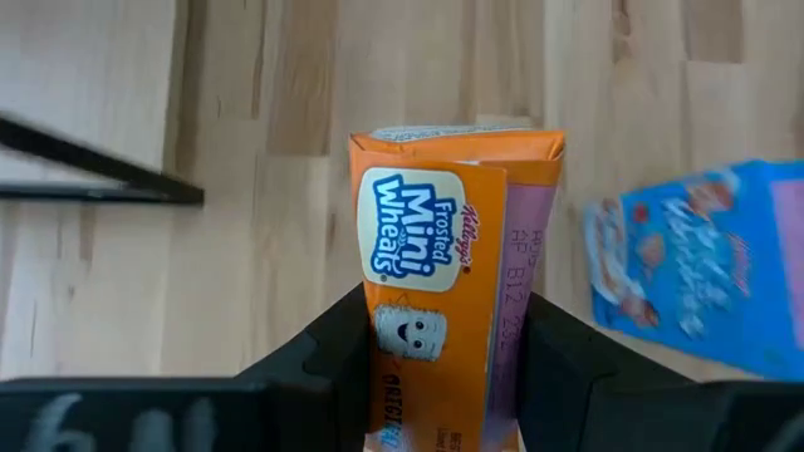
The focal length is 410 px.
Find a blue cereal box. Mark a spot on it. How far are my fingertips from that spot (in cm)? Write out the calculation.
Where the fingertips would meet: at (442, 300), depth ≈ 11.0 cm
Blue cereal box: at (696, 239), depth ≈ 16.1 cm
Forward = object depth - fingertip depth = 16.1 - 11.0 = 5.1 cm
Right of the fingertips ≈ 10.7 cm
Down from the fingertips ≈ -1.5 cm
Distance = √(forward² + right² + down²) = √(5.1² + 10.7² + (-1.5)²) = 11.9 cm
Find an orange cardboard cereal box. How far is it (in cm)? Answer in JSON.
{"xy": [454, 183], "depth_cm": 6.5}
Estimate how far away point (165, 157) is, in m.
0.189
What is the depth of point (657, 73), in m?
0.242
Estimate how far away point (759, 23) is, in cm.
24.6
